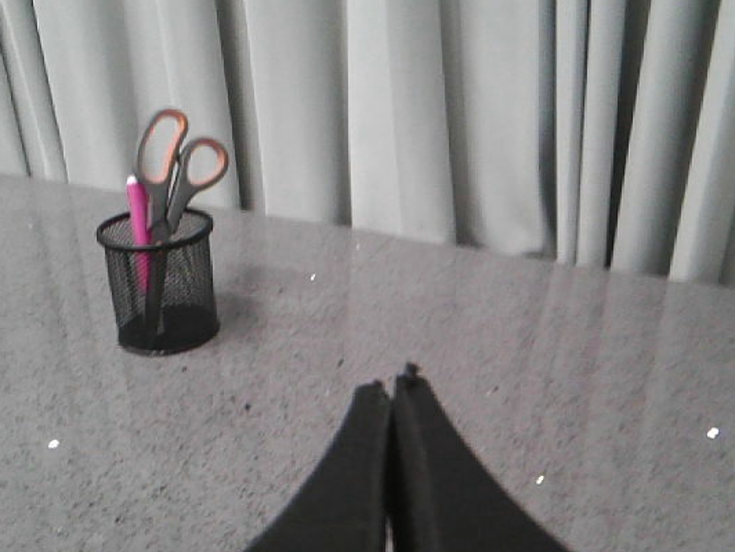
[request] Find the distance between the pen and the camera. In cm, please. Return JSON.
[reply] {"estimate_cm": 57.3}
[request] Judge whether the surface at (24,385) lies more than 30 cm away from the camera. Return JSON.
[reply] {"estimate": true}
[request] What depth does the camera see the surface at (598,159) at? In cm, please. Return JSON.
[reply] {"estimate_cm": 67.7}
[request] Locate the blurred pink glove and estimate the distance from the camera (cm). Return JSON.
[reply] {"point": null, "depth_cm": null}
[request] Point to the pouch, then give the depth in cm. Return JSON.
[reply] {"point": null, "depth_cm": null}
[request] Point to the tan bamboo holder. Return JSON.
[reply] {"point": null}
